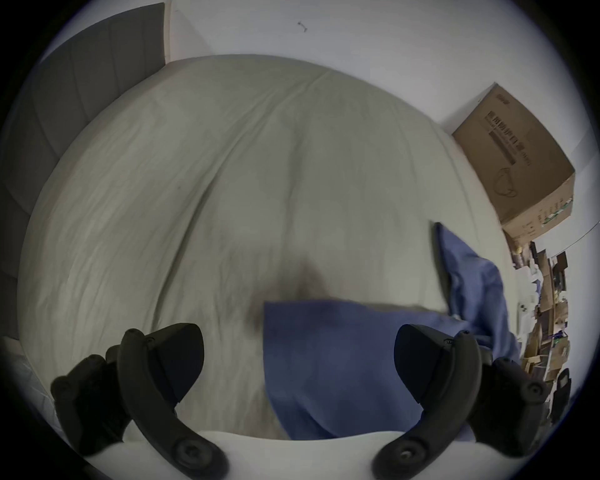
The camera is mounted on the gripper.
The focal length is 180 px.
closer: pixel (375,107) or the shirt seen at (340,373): the shirt seen at (340,373)
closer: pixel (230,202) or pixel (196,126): pixel (230,202)
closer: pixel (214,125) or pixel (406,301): pixel (406,301)
